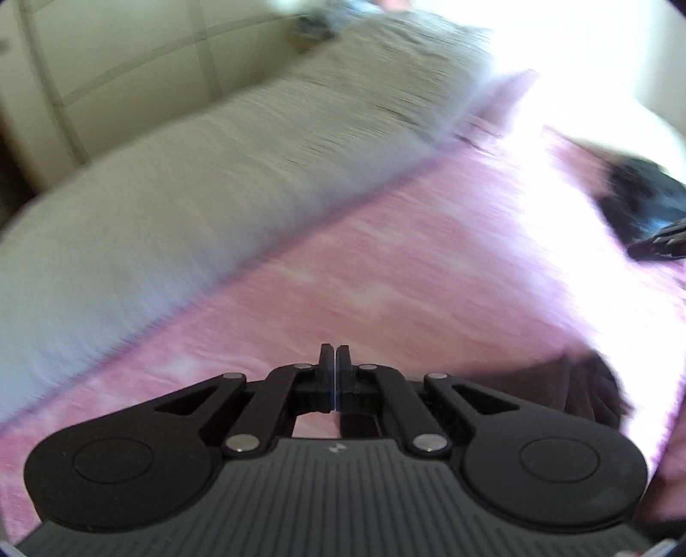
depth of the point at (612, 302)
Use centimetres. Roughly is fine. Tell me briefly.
About 48 cm from the camera.
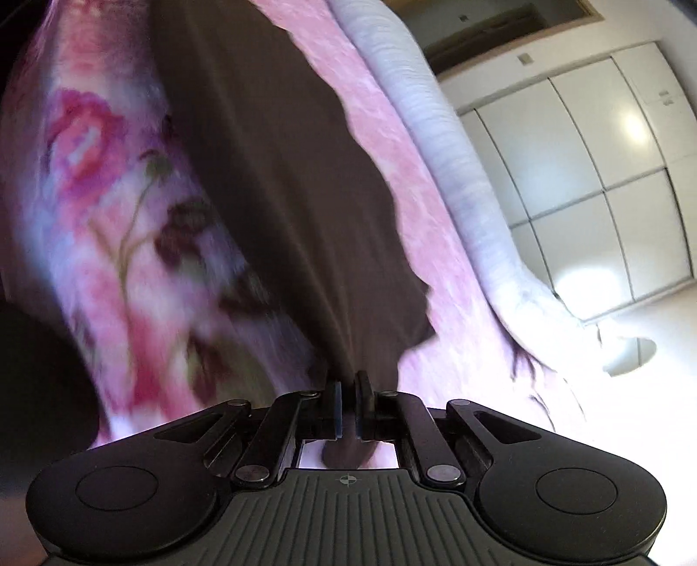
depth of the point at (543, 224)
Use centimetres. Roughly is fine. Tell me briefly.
About 187 cm from the camera.
